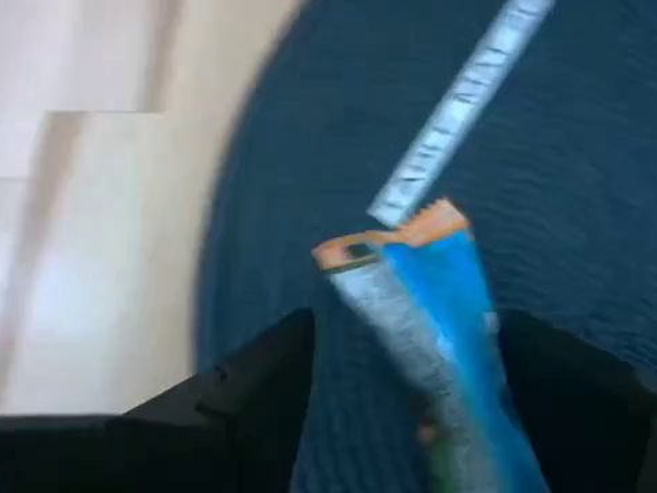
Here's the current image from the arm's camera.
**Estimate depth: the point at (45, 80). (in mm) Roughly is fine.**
About 172 mm.

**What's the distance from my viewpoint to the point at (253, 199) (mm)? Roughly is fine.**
About 141 mm.

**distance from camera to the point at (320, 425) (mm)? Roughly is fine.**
About 120 mm.

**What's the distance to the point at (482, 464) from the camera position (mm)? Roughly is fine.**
About 97 mm.

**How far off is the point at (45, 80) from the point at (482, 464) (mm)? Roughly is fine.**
About 192 mm.

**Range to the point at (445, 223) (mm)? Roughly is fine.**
About 123 mm.

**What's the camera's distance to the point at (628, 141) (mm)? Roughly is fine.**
About 121 mm.

